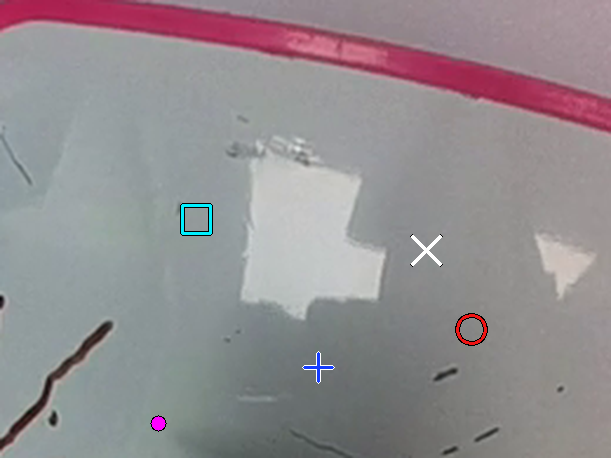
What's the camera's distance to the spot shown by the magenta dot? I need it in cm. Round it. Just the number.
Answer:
16
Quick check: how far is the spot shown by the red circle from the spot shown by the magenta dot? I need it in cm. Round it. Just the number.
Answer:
7
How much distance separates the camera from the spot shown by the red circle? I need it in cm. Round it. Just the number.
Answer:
15
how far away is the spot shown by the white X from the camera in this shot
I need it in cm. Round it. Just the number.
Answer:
15
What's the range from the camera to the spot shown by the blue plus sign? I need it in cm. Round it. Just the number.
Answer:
15
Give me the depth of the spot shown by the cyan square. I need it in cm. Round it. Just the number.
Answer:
15
